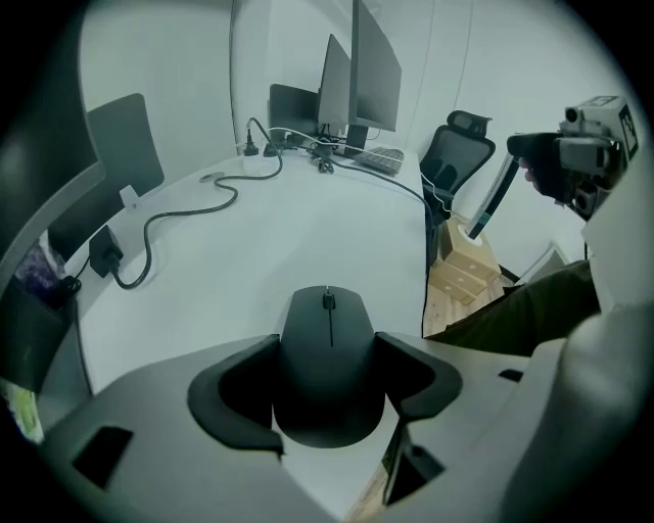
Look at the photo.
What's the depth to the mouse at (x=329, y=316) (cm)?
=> 10.8 centimeters
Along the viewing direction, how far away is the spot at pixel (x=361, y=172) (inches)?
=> 15.1 inches
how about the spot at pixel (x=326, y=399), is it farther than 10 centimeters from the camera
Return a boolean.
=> false
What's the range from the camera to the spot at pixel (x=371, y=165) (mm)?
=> 409 millimeters
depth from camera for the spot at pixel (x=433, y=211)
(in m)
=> 0.758 meters
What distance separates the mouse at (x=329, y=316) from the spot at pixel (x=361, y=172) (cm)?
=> 40.8 centimeters
